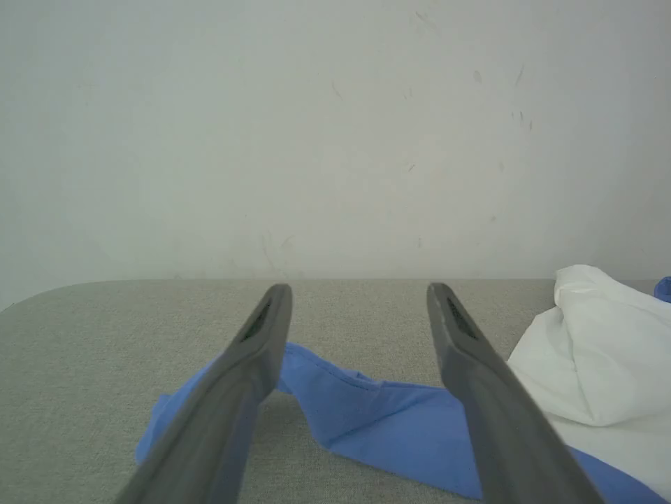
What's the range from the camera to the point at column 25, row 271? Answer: roughly 627 mm
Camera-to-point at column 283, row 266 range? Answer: roughly 618 mm
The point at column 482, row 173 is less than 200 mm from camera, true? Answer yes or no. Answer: no
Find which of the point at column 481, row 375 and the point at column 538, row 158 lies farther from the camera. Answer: the point at column 538, row 158
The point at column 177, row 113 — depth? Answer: roughly 505 mm
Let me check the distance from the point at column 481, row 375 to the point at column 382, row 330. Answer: roughly 273 mm
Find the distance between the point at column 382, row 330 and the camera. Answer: roughly 338 mm
